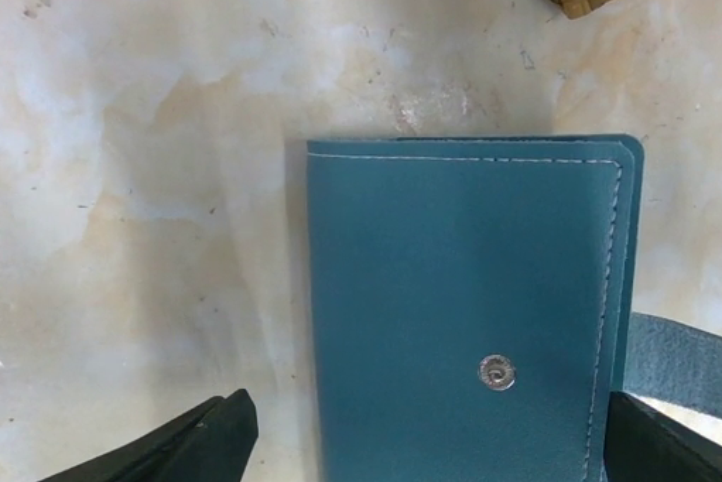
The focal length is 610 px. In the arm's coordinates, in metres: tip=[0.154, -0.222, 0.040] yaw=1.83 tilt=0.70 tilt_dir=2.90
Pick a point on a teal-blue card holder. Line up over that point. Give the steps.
Teal-blue card holder: at (461, 344)
Spot straight below the gripper: (419, 408)
Offset right in the image ≈ 0.008 m
Offset up in the image ≈ 0.018 m
Image right, in the arm's axes = (cos(yaw), sin(yaw)) = (cos(1.83), sin(1.83)) = (-0.256, 0.967)
Image up, in the arm's axes = (-sin(yaw), cos(yaw)) = (-0.967, -0.256)
Move = offset right · image right + offset up · image up = 0.008 · (-0.256, 0.967) + 0.018 · (-0.967, -0.256) = (-0.019, 0.003) m
Goal = tip + move = (0.154, -0.222) + (-0.019, 0.003) = (0.135, -0.219) m
Distance to move = √((-0.019)² + 0.003²) = 0.019 m
Lined up already (within 0.02 m)? 0.019 < 0.02, so yes
